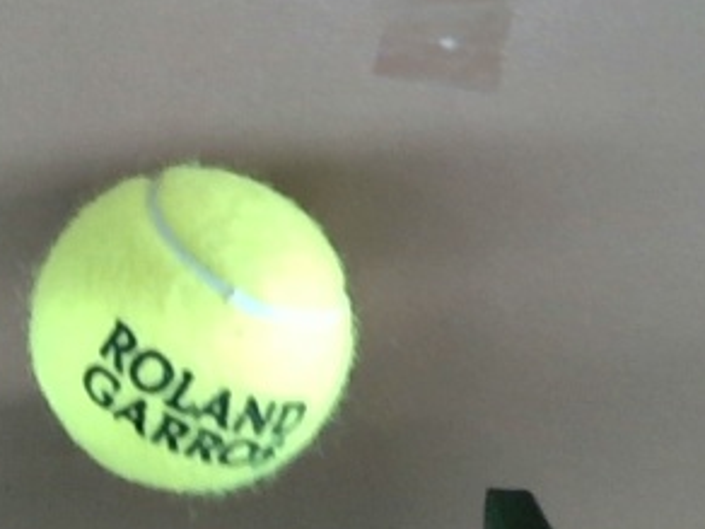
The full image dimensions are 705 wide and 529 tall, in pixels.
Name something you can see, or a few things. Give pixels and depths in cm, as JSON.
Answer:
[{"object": "ball", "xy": [194, 327], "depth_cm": 17.2}]

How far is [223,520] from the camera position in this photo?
0.251m

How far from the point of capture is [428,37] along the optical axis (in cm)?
21.9

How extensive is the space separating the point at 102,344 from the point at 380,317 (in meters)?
0.082

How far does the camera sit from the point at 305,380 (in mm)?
184

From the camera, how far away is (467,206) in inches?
9.05

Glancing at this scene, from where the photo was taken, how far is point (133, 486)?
248 millimetres

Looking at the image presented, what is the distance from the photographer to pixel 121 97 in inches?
8.75

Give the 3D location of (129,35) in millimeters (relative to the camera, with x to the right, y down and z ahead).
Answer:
(-54, -55, 218)

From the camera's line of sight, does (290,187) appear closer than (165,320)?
No

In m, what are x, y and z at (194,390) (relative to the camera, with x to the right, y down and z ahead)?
(-0.029, 0.023, 0.174)

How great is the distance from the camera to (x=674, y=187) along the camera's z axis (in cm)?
22.9

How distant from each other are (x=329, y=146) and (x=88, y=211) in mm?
64

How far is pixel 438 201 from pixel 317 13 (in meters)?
0.054

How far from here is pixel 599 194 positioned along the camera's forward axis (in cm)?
22.9

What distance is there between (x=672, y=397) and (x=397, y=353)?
6.9 centimetres

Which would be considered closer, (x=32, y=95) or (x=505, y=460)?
(x=32, y=95)

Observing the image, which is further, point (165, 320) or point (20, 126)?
point (20, 126)
